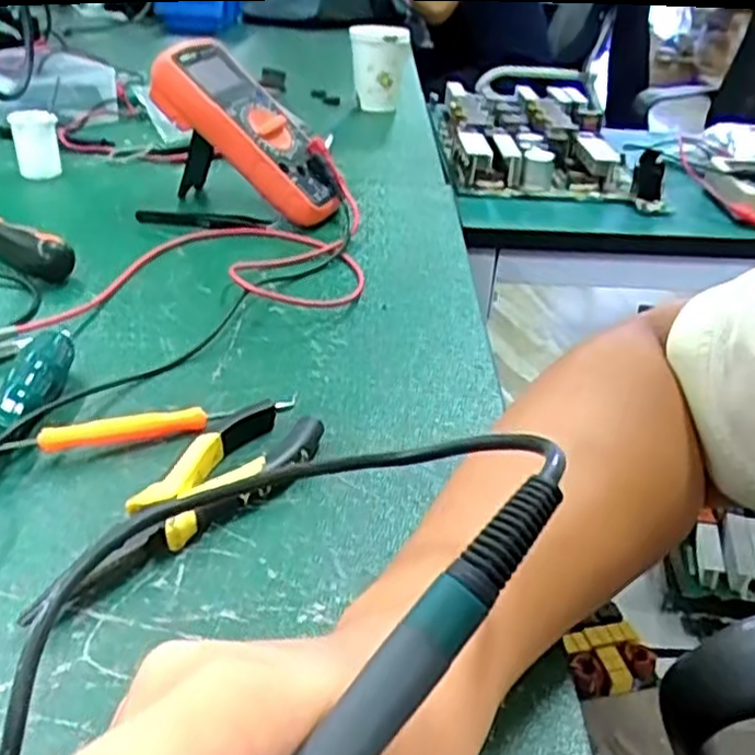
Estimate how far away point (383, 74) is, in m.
0.91
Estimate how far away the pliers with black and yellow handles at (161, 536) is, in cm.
35.0
